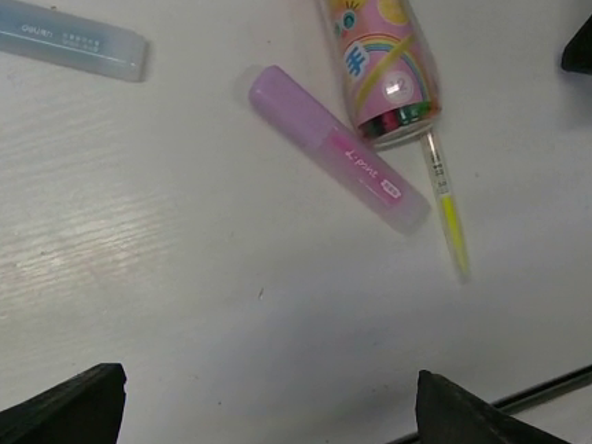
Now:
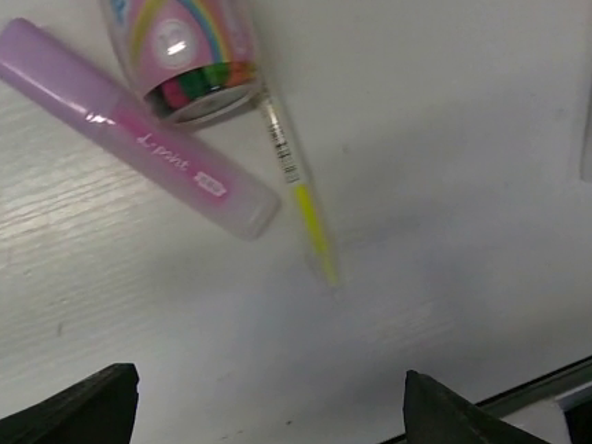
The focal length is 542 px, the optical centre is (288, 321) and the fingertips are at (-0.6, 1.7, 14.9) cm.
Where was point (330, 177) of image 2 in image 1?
[464, 193]
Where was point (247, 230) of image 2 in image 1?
[407, 227]
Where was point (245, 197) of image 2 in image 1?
[411, 201]
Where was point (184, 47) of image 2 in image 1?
[400, 90]
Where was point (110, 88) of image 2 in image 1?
[330, 118]
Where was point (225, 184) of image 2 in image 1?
[400, 190]
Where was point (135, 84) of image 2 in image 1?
[355, 115]
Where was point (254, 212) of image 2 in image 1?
[413, 214]
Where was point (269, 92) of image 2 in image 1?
[430, 129]
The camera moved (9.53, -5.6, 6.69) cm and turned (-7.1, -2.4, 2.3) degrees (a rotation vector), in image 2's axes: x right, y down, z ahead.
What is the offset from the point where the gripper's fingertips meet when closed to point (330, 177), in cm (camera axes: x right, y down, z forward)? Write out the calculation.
Same point in image 1: (464, 193)
Lens distortion: small
Without the rotation = (464, 193) rotated by (7.1, 2.4, -2.3) degrees = (490, 109)
Shift in x = 490 - 330 = 160 px
Pixels from centre = 490 - 288 = 202 px
Depth = (focal length * move right - pixels from centre * move ahead) / shift = (542 * 9.53 - 202 * 6.69) / 160 = (5165.26 - 1351.38) / 160 = 3813.88 / 160 = 23.8 cm
Right of the camera = (x - centre x) * depth / focal length = (330 - 288) * 23.8 / 542 = 1.8 cm
Down from the camera = (y - centre y) * depth / focal length = (177 - 321) * 23.8 / 542 = -6.3 cm
Offset = (right, down, depth) - fingertips = (1.8, -6.3, 23.8) - (-0.6, 1.7, 14.9) = (2.4, -8.0, 8.9) cm
Between the fingers? no
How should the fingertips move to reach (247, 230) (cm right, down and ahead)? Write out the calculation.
Same point in image 1: (407, 227)
Lens distortion: small
Without the rotation = (407, 227) rotated by (7.1, 2.4, -2.3) degrees = (430, 149)
Shift in x = 430 - 247 = 183 px
Pixels from centre = 430 - 288 = 142 px
Depth = (focal length * move right - pixels from centre * move ahead) / shift = (542 * 9.53 - 142 * 6.69) / 183 = (5165.26 - 949.98) / 183 = 4215.28 / 183 = 23.0 cm
Right of the camera = (x - centre x) * depth / focal length = (247 - 288) * 23.0 / 542 = -1.7 cm
Down from the camera = (y - centre y) * depth / focal length = (230 - 321) * 23.0 / 542 = -3.9 cm
Offset = (right, down, depth) - fingertips = (-1.7, -3.9, 23.0) - (-0.6, 1.7, 14.9) = (-1.1, -5.6, 8.1) cm
Between the fingers? no
